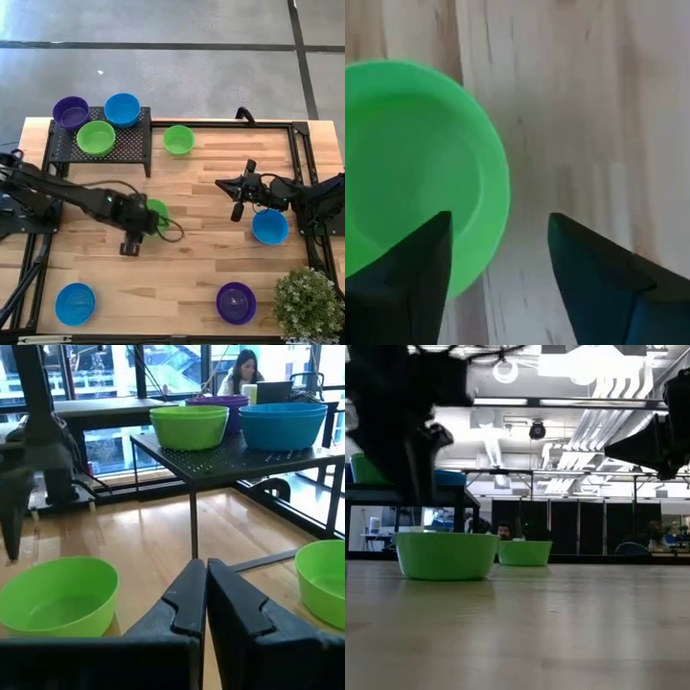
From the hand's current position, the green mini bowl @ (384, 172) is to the left.
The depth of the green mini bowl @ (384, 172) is 20 centimetres.
